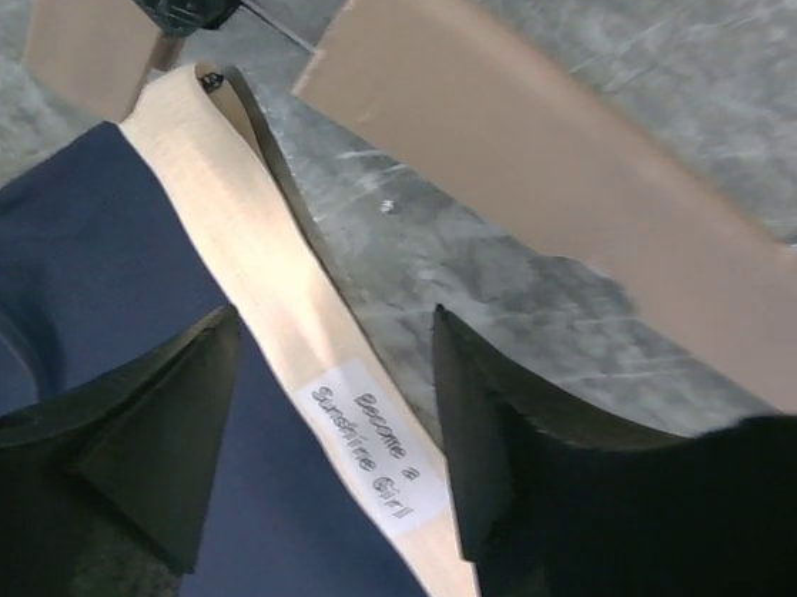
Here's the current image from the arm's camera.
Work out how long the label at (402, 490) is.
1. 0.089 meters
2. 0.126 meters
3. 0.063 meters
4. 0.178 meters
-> 3.
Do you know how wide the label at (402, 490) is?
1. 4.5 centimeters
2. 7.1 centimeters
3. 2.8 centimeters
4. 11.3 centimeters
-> 3.
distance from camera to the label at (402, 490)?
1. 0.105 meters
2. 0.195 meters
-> 2.
